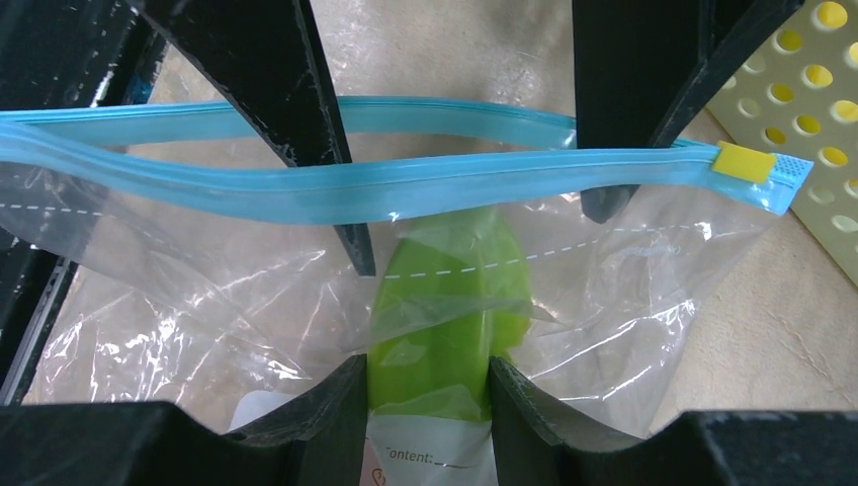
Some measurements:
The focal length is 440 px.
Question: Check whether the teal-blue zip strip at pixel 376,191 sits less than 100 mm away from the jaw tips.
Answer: yes

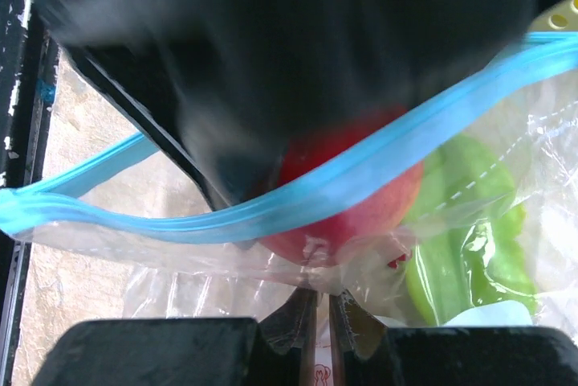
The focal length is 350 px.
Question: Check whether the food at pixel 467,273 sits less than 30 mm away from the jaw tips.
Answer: no

